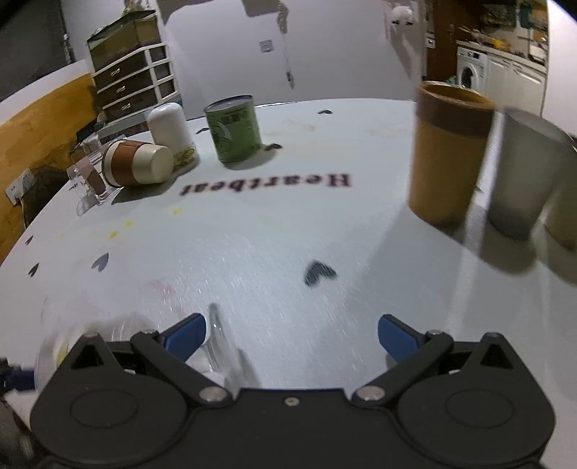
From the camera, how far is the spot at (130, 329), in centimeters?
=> 18.5 cm
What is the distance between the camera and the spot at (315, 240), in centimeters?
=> 22.6 cm
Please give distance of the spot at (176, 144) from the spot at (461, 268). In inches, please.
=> 15.4 in
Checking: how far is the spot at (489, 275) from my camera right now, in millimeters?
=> 173 mm
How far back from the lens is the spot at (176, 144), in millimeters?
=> 350 mm
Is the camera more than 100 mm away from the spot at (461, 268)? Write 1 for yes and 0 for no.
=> 1
